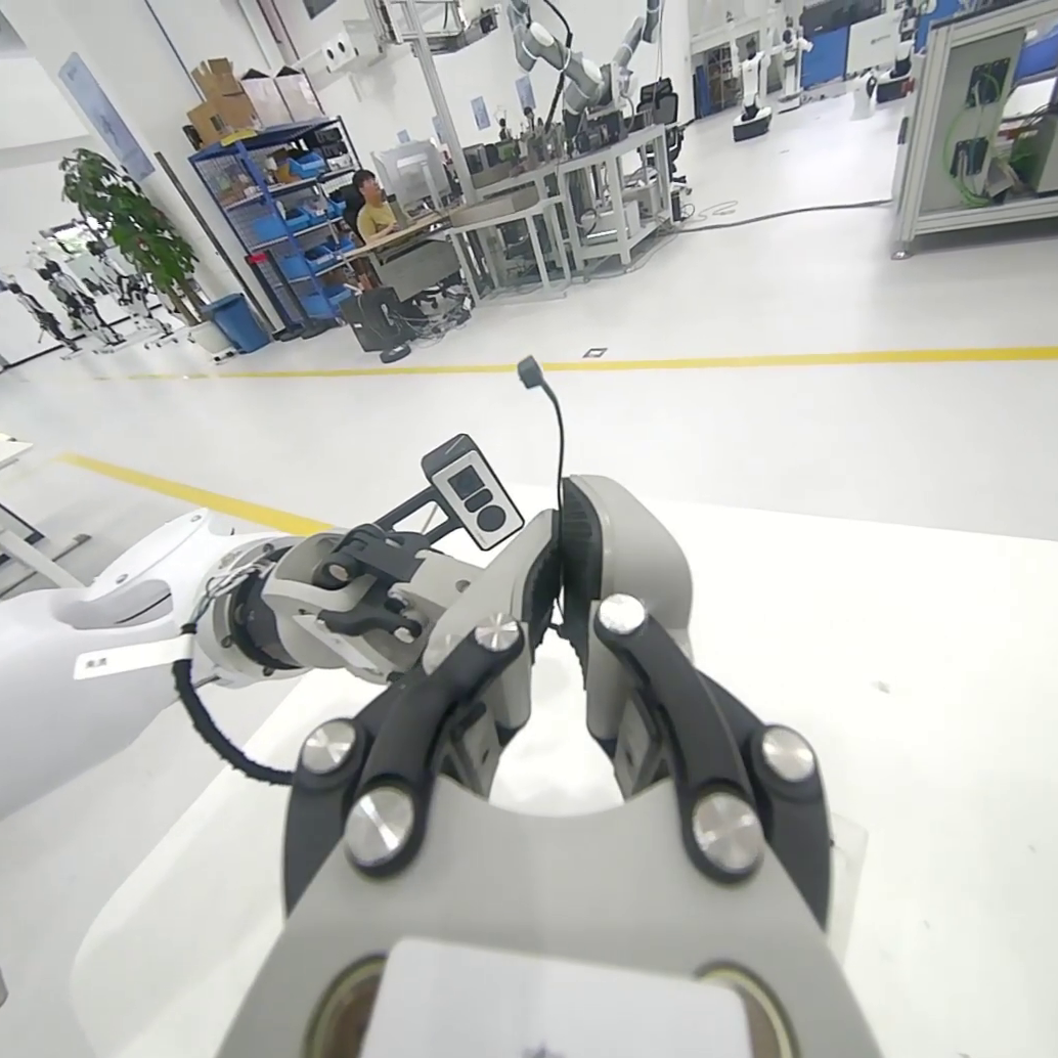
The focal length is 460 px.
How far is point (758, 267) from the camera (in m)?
3.01
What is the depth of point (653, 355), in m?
2.47
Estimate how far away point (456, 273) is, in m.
4.05
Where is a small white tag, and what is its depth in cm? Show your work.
Position in the image: (452, 1011)
Opposite edges: (375, 1009), (743, 1009)
Span in the image = 743 − 375 = 368 px
True span ≈ 3.5 cm
Depth = focal length × true span ÷ span in the image = 460 × 3.5 ÷ 368 = 4.4 cm
